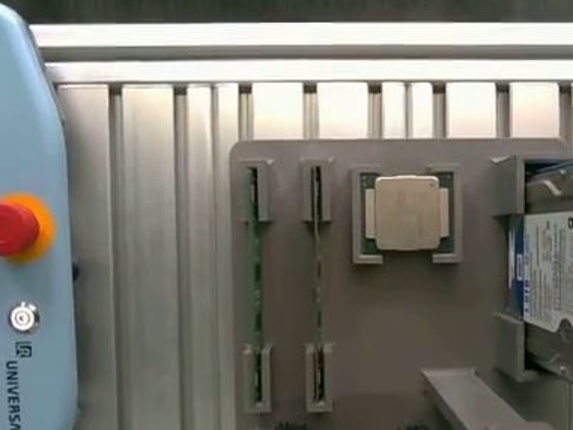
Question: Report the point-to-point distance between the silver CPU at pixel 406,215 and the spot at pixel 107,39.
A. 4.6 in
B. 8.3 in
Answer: B

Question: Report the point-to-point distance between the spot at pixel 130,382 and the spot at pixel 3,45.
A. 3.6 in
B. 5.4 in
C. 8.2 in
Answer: C

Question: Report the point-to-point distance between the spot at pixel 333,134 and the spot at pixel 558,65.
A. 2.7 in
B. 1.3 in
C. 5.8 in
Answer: C

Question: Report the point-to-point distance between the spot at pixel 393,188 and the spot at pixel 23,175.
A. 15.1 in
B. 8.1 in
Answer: B

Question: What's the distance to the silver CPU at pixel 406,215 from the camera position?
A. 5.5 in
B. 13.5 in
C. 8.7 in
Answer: B

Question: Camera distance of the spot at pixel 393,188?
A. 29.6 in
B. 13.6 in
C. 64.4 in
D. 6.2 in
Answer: B

